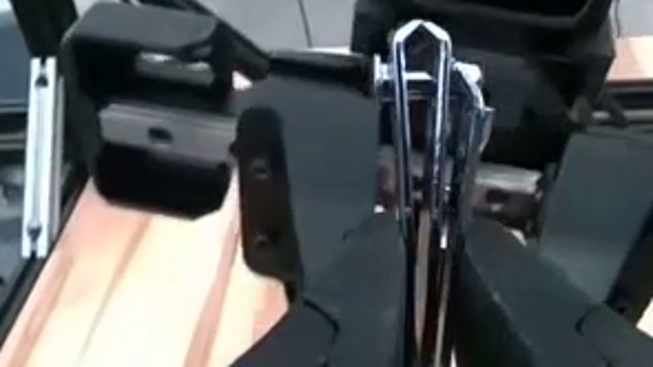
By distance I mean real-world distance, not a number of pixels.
A straight line from the spot at <304, 334> to the spot at <348, 266> would be 0.7 inches long.
A straight line from the spot at <477, 5> to the spot at <527, 354> would be 4.4 inches long.
A straight line from the spot at <437, 193> to the spot at <105, 113> would be 4.1 inches long.
From the viewpoint of this photo, the spot at <477, 5> is 6.4 inches away.
From the viewpoint of this photo, the spot at <348, 266> is 3.4 inches away.
